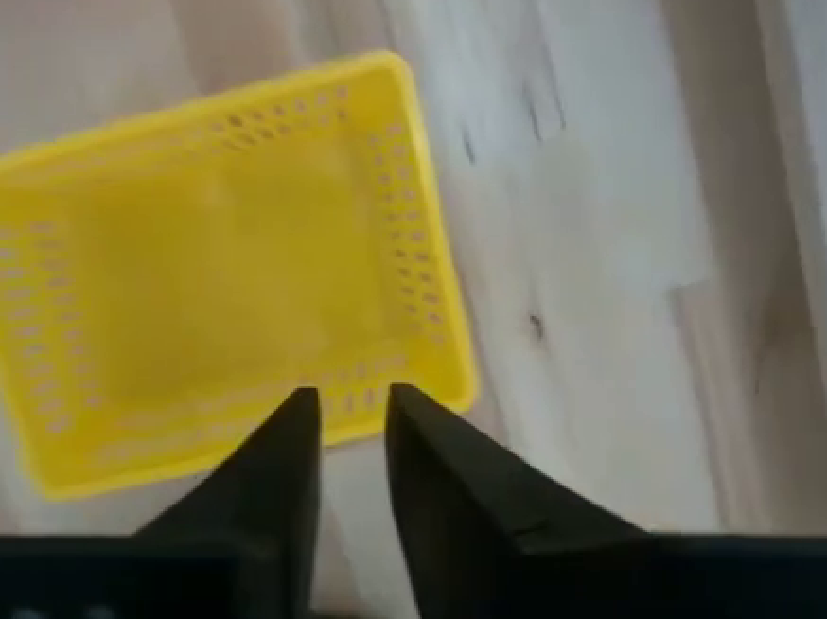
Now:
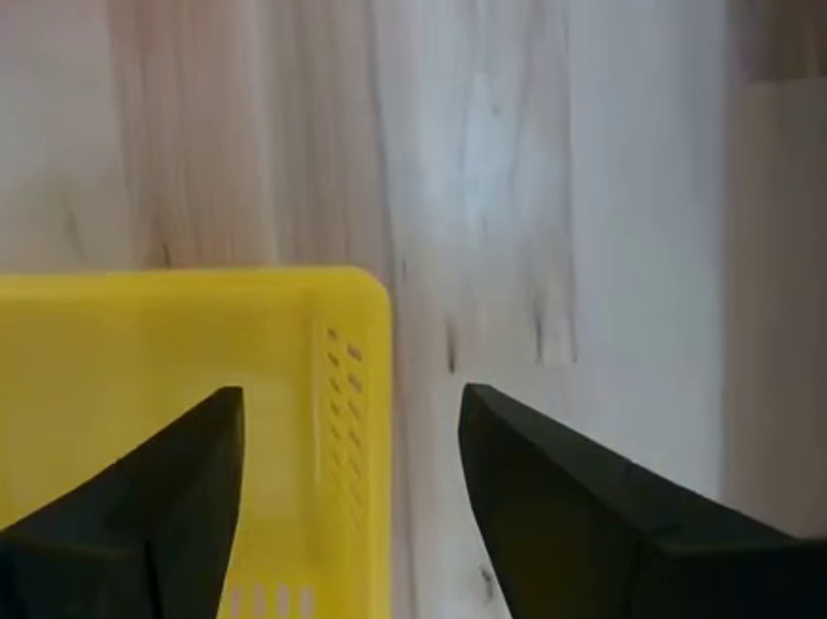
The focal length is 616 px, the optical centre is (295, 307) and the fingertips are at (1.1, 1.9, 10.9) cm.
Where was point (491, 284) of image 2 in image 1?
[488, 86]
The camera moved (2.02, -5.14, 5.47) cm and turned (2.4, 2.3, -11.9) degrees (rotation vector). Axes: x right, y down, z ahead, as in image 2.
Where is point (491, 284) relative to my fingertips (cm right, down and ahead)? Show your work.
In image 1: (488, 86)
Lens distortion: small
Without the rotation = (488, 86) rotated by (-2.4, -2.3, 11.9) degrees = (497, 158)
Parallax in y = 158 - 284 = -126 px
Pixels from centre = 158 - 307 = -149 px
Depth = (focal length · move down - pixels from centre · move ahead) / parallax = (616 · (-5.14) - (-149) · 5.47) / (-126) = (-3166.24 - (-815.03)) / (-126) = -2351.21 / (-126) = 18.7 cm
Right of the camera = (x - centre x) · depth / focal length = (491 - 295) · 18.7 / 616 = 5.9 cm
Down from the camera = (y - centre y) · depth / focal length = (284 - 307) · 18.7 / 616 = -0.7 cm
From the fingertips = (right, down, depth) - fingertips = (5.9, -0.7, 18.7) - (1.1, 1.9, 10.9) = (4.8, -2.6, 7.8) cm
Between the fingers? no
